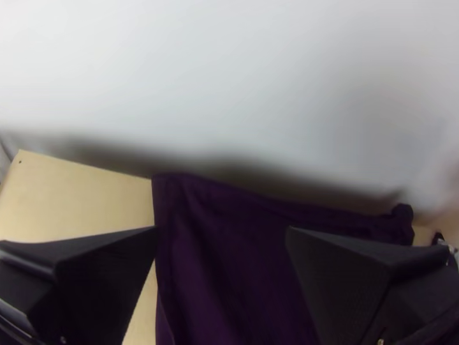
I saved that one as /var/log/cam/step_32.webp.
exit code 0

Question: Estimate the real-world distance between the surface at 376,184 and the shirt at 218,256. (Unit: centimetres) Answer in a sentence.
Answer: The shirt at 218,256 lies at a distance from the surface at 376,184 of about 43.3 centimetres.

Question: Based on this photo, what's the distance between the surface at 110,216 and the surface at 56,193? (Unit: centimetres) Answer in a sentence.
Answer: The 3D distance between the surface at 110,216 and the surface at 56,193 comes to 10.5 centimetres.

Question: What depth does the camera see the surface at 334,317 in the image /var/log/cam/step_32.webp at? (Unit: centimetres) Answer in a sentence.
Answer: The camera depth at the surface at 334,317 in the image /var/log/cam/step_32.webp is 6.1 centimetres.

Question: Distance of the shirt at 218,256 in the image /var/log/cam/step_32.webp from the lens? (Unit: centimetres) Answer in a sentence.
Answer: The shirt at 218,256 in the image /var/log/cam/step_32.webp has a depth from the camera of 28.2 centimetres.

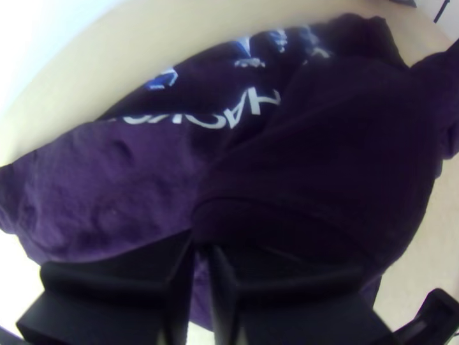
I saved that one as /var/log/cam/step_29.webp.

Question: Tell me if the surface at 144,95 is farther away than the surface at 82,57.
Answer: No.

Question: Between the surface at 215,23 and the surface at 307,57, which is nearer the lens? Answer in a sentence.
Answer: Between the surface at 307,57 and the surface at 215,23, the lens is nearest to the surface at 307,57.

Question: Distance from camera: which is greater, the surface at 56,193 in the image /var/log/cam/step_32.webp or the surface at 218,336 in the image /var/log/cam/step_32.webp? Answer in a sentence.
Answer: As for the surface at 56,193 in the image /var/log/cam/step_32.webp and the surface at 218,336 in the image /var/log/cam/step_32.webp, the farther away is the surface at 56,193 in the image /var/log/cam/step_32.webp.

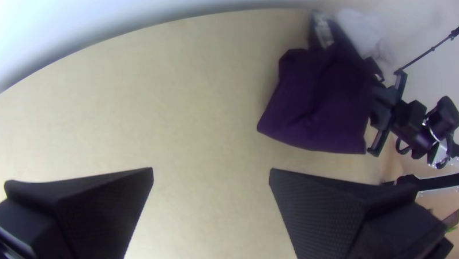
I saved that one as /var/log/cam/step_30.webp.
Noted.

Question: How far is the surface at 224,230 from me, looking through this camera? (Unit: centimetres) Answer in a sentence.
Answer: Looking through the camera, the surface at 224,230 is about 30.4 centimetres away.

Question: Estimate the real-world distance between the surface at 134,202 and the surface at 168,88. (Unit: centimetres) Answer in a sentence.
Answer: The vector from the surface at 134,202 to the surface at 168,88 has a length of 28.7 centimetres.

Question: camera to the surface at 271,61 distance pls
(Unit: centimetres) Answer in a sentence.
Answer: In this image, the depth of the surface at 271,61 is roughly 44.4 centimetres.

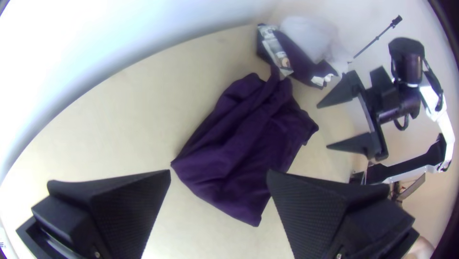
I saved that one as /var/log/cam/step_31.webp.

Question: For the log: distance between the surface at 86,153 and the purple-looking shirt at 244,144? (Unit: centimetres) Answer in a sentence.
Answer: The distance from the surface at 86,153 to the purple-looking shirt at 244,144 is 28.9 centimetres.

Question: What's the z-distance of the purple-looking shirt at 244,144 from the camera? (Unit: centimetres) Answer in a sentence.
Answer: Relative to the camera, the purple-looking shirt at 244,144 sits at a depth of 26.3 centimetres.

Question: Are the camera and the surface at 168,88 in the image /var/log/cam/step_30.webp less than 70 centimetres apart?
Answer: Yes.

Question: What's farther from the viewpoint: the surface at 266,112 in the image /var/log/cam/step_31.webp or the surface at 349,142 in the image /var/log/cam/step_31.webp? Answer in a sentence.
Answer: Between the surface at 266,112 in the image /var/log/cam/step_31.webp and the surface at 349,142 in the image /var/log/cam/step_31.webp, the greater distance from the camera belongs to the surface at 266,112 in the image /var/log/cam/step_31.webp.

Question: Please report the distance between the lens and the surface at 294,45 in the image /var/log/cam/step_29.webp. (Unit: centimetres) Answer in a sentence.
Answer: The distance from the camera to the surface at 294,45 in the image /var/log/cam/step_29.webp comes out to 16.7 centimetres.

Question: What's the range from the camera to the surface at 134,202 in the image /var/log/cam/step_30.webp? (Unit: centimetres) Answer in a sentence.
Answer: Along the camera's viewing axis, the surface at 134,202 in the image /var/log/cam/step_30.webp is 8.2 centimetres out.

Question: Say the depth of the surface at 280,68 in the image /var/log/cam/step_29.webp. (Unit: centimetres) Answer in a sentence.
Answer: The distance from the camera to the surface at 280,68 in the image /var/log/cam/step_29.webp comes out to 15.6 centimetres.

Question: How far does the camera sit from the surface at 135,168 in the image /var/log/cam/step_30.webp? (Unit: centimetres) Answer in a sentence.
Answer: The surface at 135,168 in the image /var/log/cam/step_30.webp is at a depth of 28.3 centimetres.

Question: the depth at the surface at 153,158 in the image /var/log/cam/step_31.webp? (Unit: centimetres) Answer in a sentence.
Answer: The distance from the camera to the surface at 153,158 in the image /var/log/cam/step_31.webp is 27.3 centimetres.

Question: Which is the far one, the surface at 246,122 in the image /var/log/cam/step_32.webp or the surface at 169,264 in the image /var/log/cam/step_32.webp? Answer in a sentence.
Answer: As for the surface at 246,122 in the image /var/log/cam/step_32.webp and the surface at 169,264 in the image /var/log/cam/step_32.webp, the farther away is the surface at 246,122 in the image /var/log/cam/step_32.webp.

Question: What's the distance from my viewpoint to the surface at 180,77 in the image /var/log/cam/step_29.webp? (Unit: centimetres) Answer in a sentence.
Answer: The range from the camera to the surface at 180,77 in the image /var/log/cam/step_29.webp is 16.2 centimetres.

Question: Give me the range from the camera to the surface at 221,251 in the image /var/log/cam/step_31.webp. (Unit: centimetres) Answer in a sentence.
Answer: The z-distance from the camera to the surface at 221,251 in the image /var/log/cam/step_31.webp is 24.6 centimetres.

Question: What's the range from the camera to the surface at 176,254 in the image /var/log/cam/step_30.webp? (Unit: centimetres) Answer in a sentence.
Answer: The z-distance from the camera to the surface at 176,254 in the image /var/log/cam/step_30.webp is 26.5 centimetres.

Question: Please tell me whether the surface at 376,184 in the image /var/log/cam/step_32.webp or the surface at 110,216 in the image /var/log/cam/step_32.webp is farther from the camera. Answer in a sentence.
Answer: Of the surface at 376,184 in the image /var/log/cam/step_32.webp and the surface at 110,216 in the image /var/log/cam/step_32.webp, the more distant from the viewpoint is the surface at 376,184 in the image /var/log/cam/step_32.webp.

